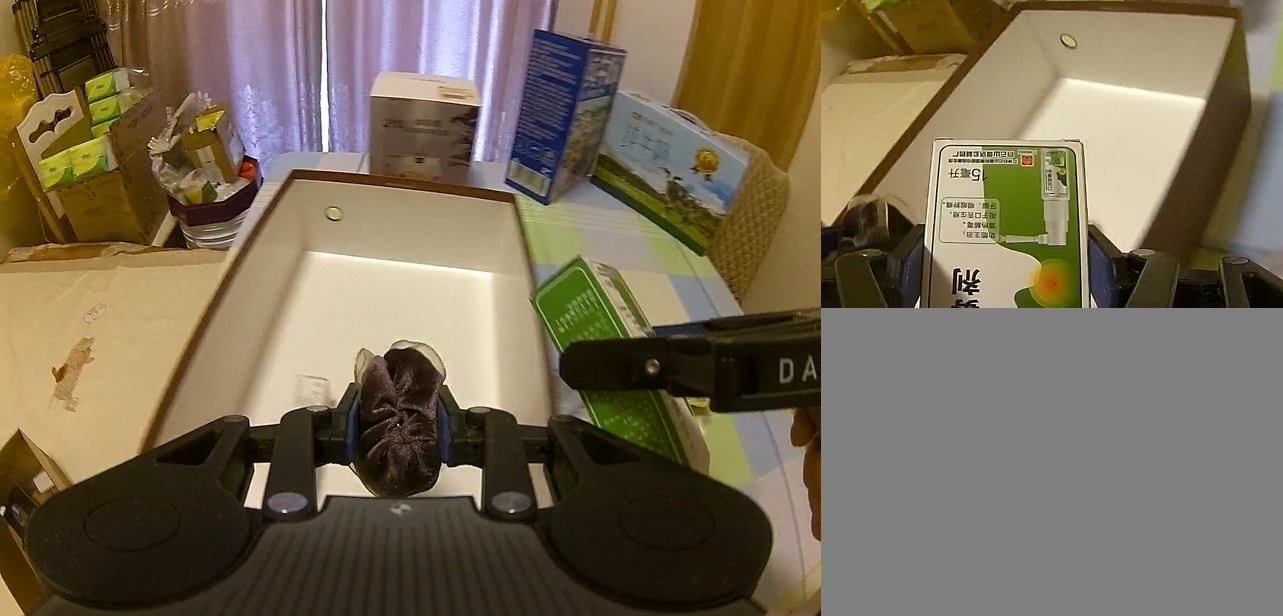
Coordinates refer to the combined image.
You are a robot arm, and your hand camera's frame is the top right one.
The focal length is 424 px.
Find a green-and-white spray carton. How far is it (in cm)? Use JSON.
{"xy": [1007, 251], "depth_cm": 11.6}
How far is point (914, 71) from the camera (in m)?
1.301
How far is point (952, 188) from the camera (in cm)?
12.7
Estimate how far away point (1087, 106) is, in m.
0.459
